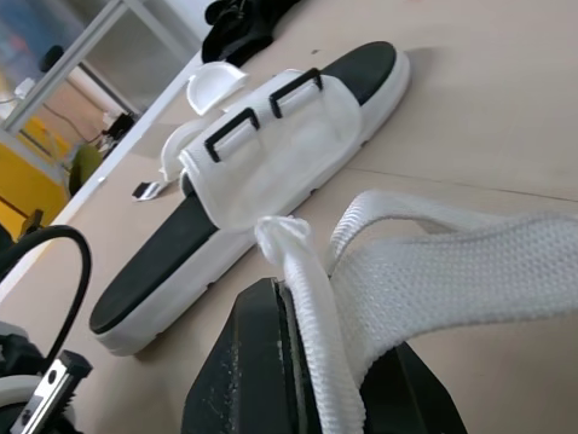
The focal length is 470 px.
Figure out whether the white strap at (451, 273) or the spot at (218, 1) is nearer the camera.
the white strap at (451, 273)
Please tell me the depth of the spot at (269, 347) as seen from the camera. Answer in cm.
6.1 cm
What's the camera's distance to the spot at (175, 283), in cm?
27.7 cm
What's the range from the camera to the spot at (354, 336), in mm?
64 mm
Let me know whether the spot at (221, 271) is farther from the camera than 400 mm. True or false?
false
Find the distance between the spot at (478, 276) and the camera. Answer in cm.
6.5 cm
